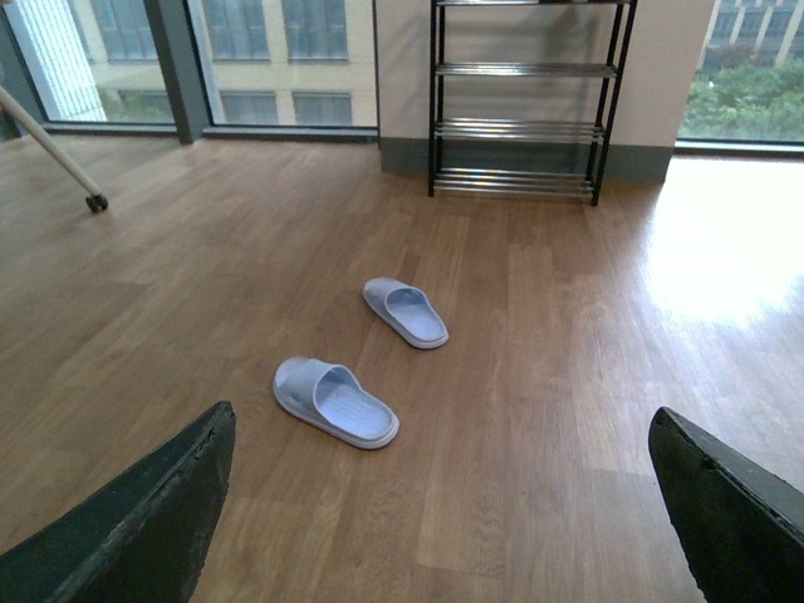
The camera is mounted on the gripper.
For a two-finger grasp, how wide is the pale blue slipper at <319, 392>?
4.1 inches.
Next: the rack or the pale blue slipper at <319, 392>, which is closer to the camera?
The pale blue slipper.
